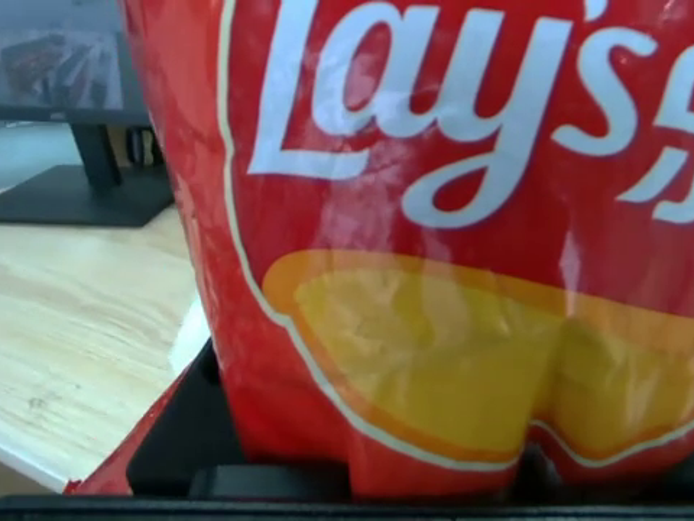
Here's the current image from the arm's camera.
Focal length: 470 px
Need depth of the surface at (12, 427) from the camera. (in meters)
Measured from the camera, the surface at (12, 427) is 0.299 m away.

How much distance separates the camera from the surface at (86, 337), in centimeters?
The distance between the lens and the surface at (86, 337) is 37.1 cm.

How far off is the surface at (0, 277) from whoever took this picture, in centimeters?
From the viewpoint of this photo, the surface at (0, 277) is 45.5 cm away.

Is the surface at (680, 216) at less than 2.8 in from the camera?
yes

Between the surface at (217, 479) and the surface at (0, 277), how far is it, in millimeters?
The estimated distance from the surface at (217, 479) to the surface at (0, 277) is 492 mm.

